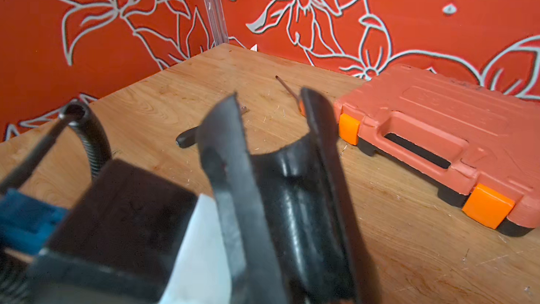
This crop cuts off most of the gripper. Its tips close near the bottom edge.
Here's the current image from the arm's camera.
Relative to the gripper, the orange tool case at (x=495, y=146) is on the right.
For the fingertips to be even with the orange tool case, the arm must advance 20 cm.
